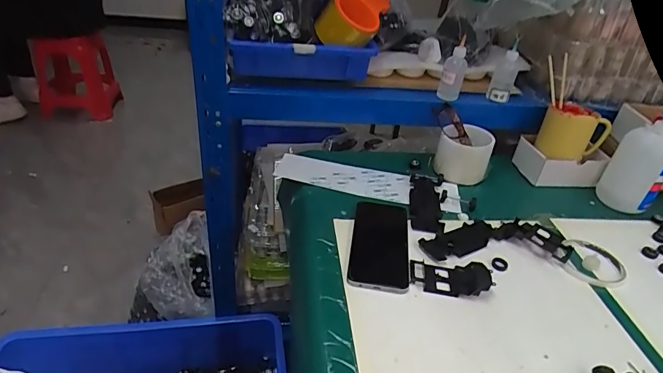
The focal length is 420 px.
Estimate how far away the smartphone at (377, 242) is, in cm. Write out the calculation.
Opposite edges: (377, 203), (377, 290)
Actual size parallel to the image plane ≈ 11.6 cm
Apparent size = 290 - 203 = 87 px
Depth = focal length * actual size / apparent size = 420 * 11.6 / 87 = 56.0 cm
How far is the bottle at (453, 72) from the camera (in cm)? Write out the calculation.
Opposite edges: (465, 34), (445, 101)
Actual size parallel to the image plane ≈ 11.9 cm
Apparent size = sqrt((465 - 445)^2 + (101 - 34)^2) = 70 px
Depth = focal length * actual size / apparent size = 420 * 11.9 / 70 = 71.4 cm
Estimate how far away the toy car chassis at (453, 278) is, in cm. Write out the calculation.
Opposite edges: (410, 281), (494, 283)
Actual size parallel to the image plane ≈ 10.3 cm
Apparent size = sqrt((494 - 410)^2 + (283 - 281)^2) = 84 px
Depth = focal length * actual size / apparent size = 420 * 10.3 / 84 = 51.5 cm
